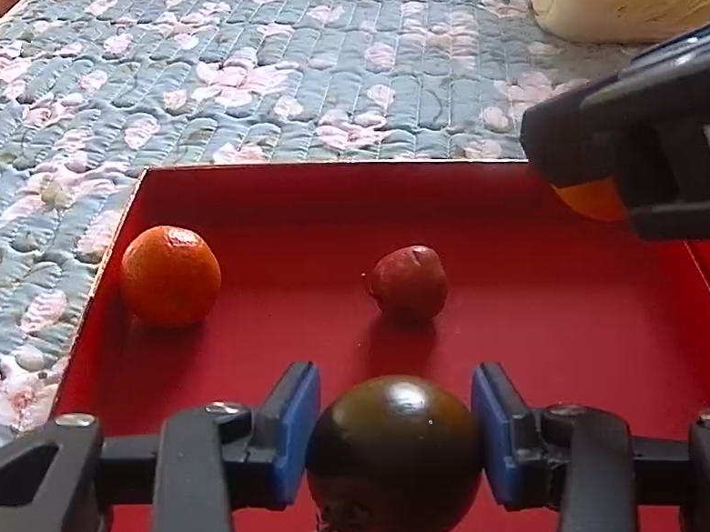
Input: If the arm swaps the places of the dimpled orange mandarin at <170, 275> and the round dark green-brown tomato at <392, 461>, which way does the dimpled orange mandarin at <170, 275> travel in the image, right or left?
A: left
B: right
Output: B: right
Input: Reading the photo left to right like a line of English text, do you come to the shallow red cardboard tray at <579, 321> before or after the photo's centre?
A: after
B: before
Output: A: after
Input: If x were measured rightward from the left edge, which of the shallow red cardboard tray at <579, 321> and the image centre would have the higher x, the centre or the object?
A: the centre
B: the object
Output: B: the object
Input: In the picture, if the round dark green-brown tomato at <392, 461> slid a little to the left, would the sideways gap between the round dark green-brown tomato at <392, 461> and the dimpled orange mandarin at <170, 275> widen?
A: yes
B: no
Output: B: no
